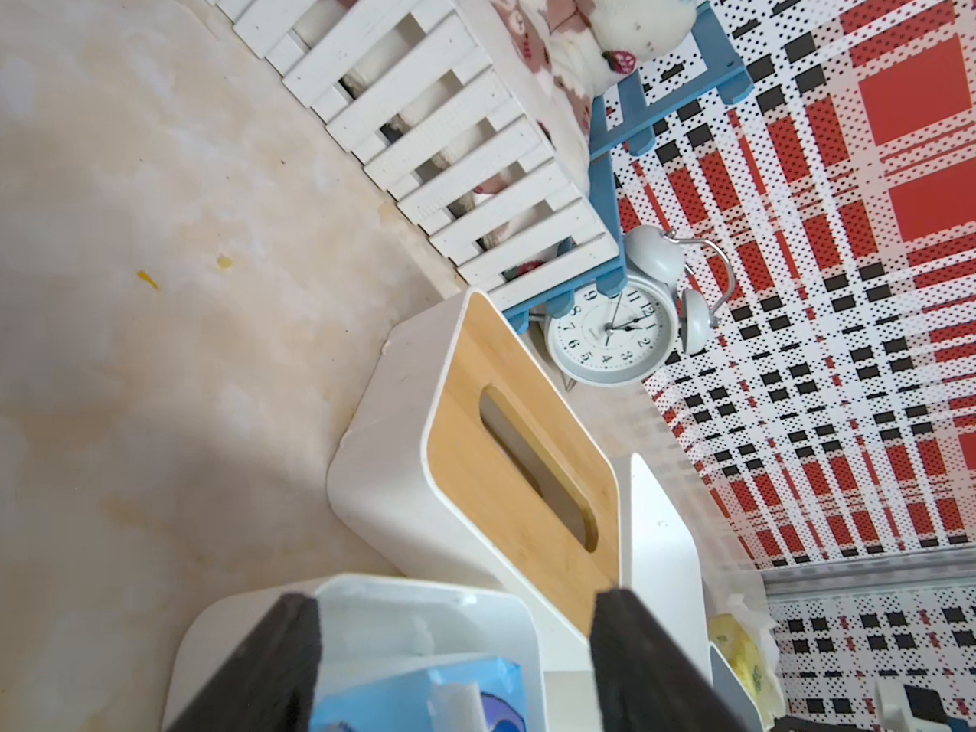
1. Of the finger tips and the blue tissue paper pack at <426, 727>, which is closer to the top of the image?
The finger tips.
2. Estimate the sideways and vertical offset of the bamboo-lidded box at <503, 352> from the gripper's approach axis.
1.1 inches right, 1.8 inches down.
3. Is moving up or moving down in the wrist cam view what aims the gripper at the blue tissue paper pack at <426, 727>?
Down.
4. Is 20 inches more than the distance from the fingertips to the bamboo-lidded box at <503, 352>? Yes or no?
Yes.
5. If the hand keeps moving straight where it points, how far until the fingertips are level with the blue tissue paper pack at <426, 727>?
0.8 inches.
